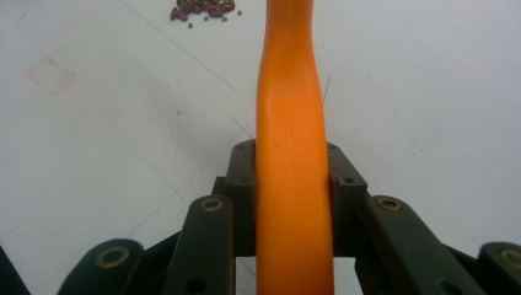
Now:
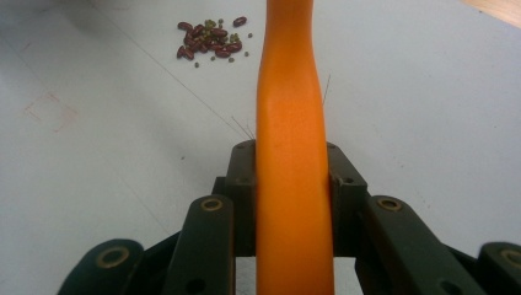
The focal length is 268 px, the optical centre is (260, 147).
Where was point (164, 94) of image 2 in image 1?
[159, 54]
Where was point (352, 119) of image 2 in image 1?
[346, 71]
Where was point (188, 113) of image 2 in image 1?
[183, 72]
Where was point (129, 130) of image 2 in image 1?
[126, 90]
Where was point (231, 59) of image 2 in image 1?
[224, 18]
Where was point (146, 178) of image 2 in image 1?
[144, 133]
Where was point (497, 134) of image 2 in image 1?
[495, 80]
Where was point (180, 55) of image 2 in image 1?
[173, 17]
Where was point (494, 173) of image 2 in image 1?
[490, 118]
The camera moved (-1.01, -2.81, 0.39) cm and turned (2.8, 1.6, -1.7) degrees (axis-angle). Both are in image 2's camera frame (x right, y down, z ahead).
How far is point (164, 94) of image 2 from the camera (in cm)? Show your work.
Match in image 1: (159, 54)
Lens distortion: small
Corrected for the turn = (159, 54) rotated by (-2.8, -1.6, 1.7) degrees = (155, 64)
Disparity in y = 64 - 94 = -30 px
Pixels from centre = 64 - 147 = -83 px
Depth = (focal length * move down - pixels from centre * move ahead) / disparity = (268 * (-2.81) - (-83) * 0.39) / (-30) = (-753.08 - (-32.37)) / (-30) = -720.71 / (-30) = 24.0 cm
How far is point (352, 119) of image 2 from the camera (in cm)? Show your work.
Match in image 1: (346, 71)
Lens distortion: small
Corrected for the turn = (346, 71) rotated by (-2.8, -1.6, 1.7) degrees = (339, 88)
Disparity in y = 88 - 119 = -31 px
Pixels from centre = 88 - 147 = -59 px
Depth = (focal length * move down - pixels from centre * move ahead) / disparity = (268 * (-2.81) - (-59) * 0.39) / (-31) = (-753.08 - (-23.01)) / (-31) = -730.07 / (-31) = 23.6 cm
